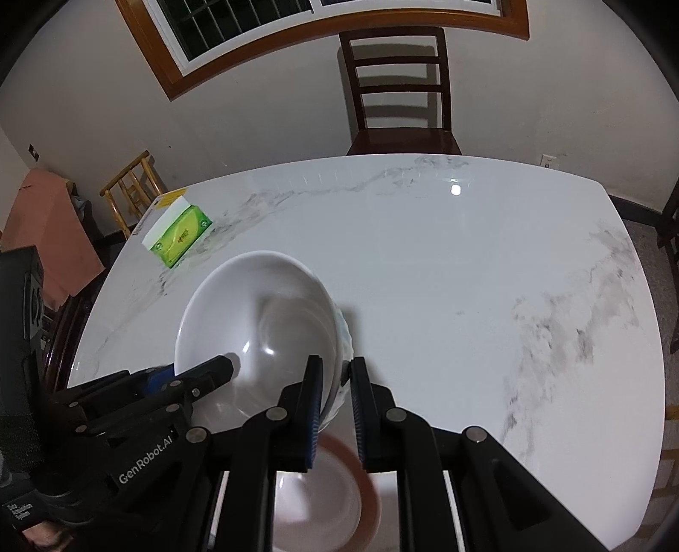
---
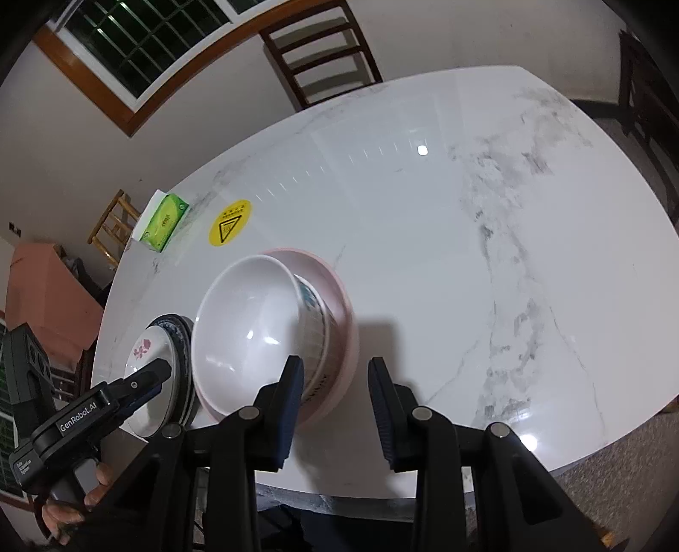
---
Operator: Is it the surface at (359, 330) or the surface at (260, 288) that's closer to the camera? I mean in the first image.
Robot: surface at (260, 288)
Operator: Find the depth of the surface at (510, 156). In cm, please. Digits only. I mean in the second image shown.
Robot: 26.1
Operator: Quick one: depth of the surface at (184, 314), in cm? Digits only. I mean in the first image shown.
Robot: 14.8
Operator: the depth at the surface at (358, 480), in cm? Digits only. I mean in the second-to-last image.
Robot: 15.1
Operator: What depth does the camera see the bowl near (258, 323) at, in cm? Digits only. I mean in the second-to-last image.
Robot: 18.3
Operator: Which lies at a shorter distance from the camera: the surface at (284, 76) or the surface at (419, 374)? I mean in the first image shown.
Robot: surface at (419, 374)
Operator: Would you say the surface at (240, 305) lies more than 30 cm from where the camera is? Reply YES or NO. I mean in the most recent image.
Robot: NO
